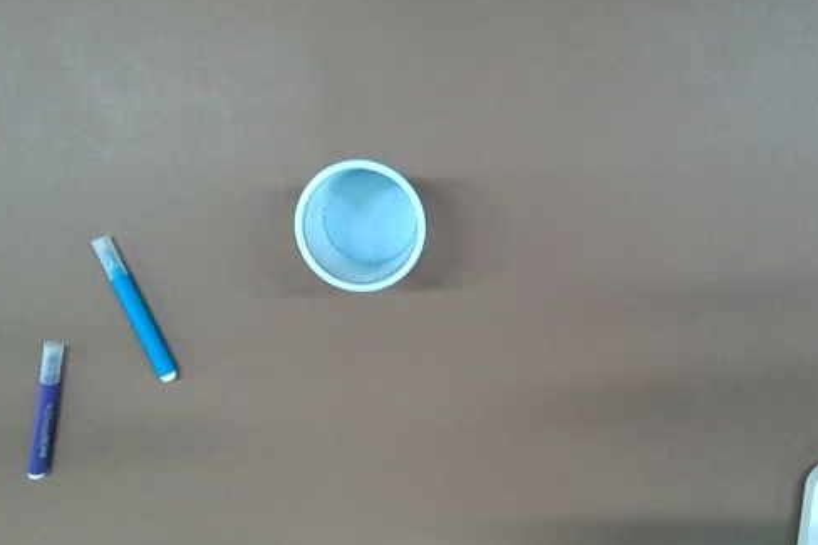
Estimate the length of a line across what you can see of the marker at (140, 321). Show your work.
Physical size ≈ 13.4 cm
Opposite edges: (99, 238), (170, 380)
Size in pixels = √((170 − 99)² + (380 − 238)²) = 159 px
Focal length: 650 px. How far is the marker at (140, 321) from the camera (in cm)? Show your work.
Distance from the camera = focal length × physical size ÷ size in pixels = 650 × 13.4 ÷ 159 = 54.8 cm
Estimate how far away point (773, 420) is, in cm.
58.6
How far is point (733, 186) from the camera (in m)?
0.533
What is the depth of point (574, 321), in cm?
56.2
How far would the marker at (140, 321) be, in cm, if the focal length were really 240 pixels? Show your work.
Distance from the camera = focal length × physical size ÷ size in pixels = 240 × 13.4 ÷ 159 = 20.2 cm
